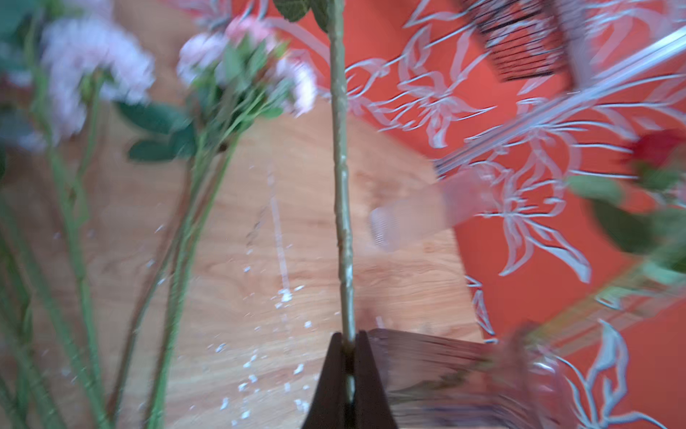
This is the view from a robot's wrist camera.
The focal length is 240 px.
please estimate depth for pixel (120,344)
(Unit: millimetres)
roughly 201 millimeters
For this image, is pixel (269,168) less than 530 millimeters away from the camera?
yep
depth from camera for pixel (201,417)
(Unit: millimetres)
roughly 219 millimeters
